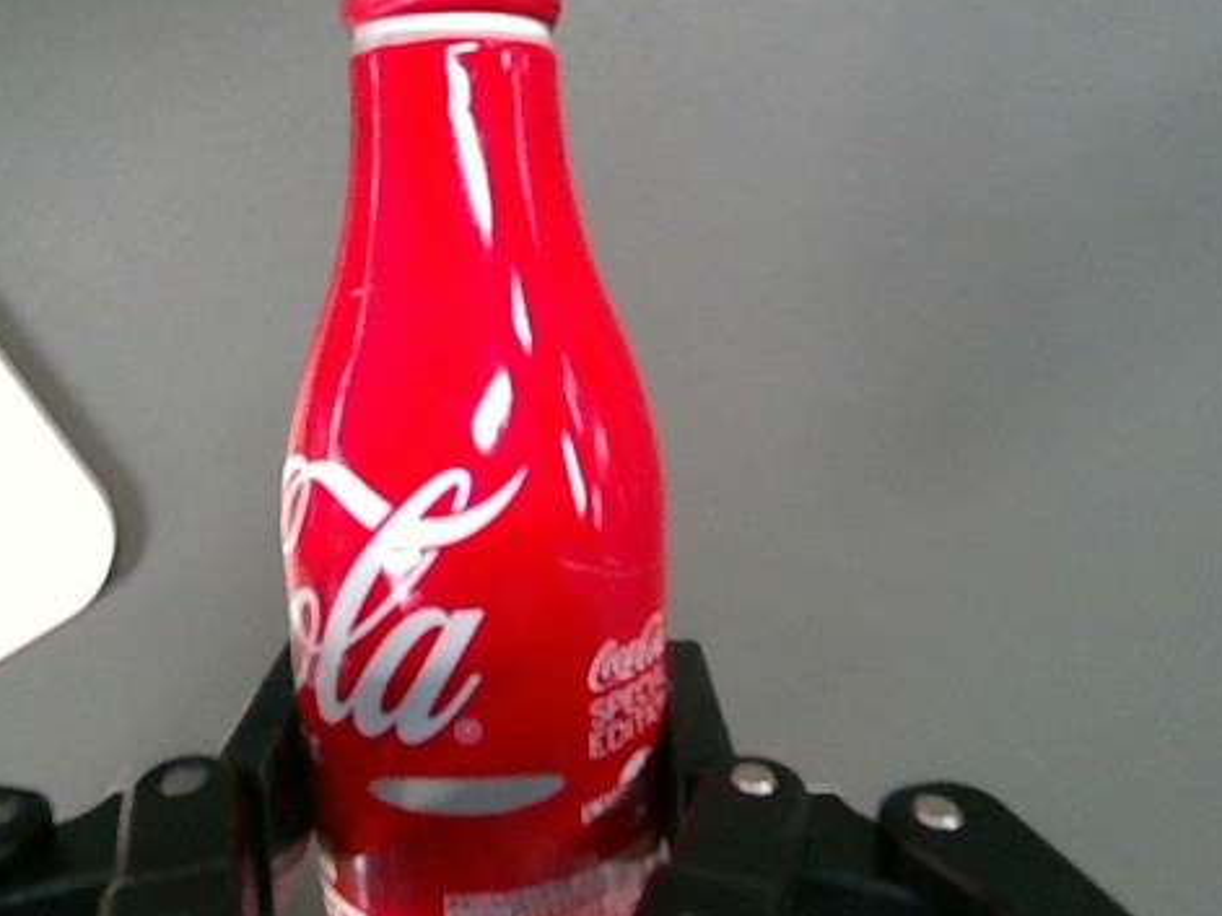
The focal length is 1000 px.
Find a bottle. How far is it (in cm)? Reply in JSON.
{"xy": [470, 476], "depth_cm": 11.1}
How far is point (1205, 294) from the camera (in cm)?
40.2
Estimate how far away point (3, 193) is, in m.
0.368
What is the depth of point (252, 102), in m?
0.367
